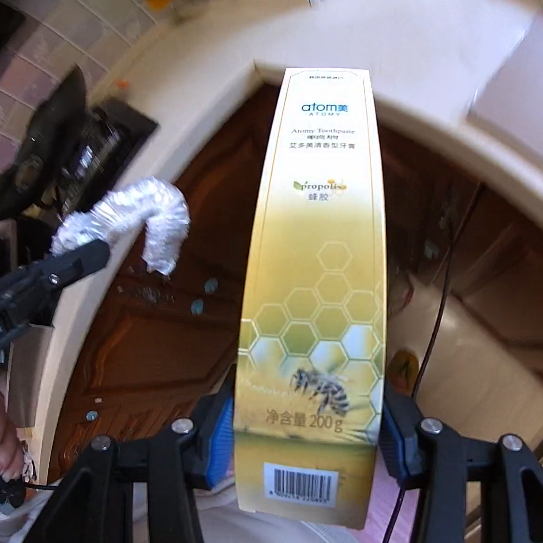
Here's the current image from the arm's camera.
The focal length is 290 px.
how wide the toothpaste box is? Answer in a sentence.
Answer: The true width of the toothpaste box is 48 millimetres.
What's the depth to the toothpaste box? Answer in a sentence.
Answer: The toothpaste box sits 97 millimetres from the camera.
